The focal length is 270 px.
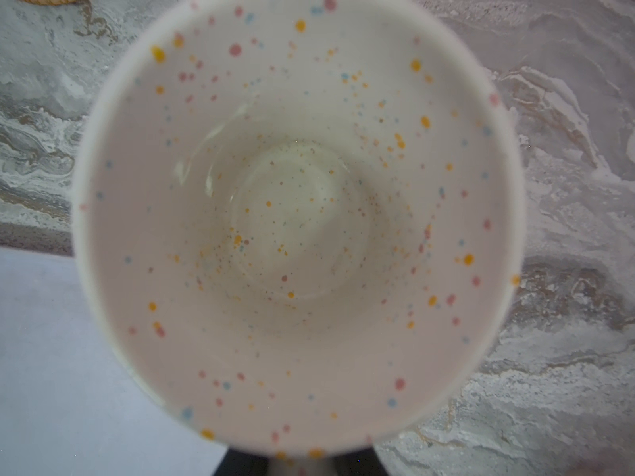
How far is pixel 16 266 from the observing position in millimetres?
156

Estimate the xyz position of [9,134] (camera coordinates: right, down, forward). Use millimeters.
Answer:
(-197, -62, 155)

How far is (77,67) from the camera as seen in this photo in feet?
0.52

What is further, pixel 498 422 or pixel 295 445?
pixel 498 422

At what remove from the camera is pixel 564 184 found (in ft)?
0.66

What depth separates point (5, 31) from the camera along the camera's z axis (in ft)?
0.50

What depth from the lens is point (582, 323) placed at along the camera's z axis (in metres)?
0.21

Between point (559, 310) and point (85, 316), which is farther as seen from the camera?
point (559, 310)

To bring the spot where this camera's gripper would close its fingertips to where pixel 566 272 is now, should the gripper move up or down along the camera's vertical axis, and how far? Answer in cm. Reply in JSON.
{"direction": "up", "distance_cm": 2.6}

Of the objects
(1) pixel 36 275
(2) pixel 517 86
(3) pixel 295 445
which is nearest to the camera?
(3) pixel 295 445

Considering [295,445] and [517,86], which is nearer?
[295,445]

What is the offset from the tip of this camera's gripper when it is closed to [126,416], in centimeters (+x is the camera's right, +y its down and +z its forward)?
(-11.9, 6.0, 7.2)

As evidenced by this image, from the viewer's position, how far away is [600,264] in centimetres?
20.6

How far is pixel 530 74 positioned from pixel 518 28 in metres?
0.03

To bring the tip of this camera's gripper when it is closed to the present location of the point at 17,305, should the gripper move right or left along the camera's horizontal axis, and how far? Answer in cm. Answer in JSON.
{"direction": "left", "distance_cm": 18.5}

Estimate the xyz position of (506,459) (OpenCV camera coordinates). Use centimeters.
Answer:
(13.4, 14.8, 20.4)

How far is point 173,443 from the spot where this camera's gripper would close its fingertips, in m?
0.14

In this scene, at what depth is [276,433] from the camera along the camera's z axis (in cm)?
5.7

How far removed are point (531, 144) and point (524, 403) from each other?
0.561 feet

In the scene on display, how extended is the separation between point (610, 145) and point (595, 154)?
0.01 m

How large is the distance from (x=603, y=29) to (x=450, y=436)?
0.29m

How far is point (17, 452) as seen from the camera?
0.527ft

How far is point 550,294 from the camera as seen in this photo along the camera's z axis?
0.665 ft

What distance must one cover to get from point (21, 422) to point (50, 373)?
3.4 cm

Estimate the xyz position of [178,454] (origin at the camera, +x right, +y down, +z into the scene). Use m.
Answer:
(-0.093, 0.134, 0.173)

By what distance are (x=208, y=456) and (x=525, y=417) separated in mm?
223

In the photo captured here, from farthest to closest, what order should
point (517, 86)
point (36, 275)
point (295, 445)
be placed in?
point (517, 86), point (36, 275), point (295, 445)
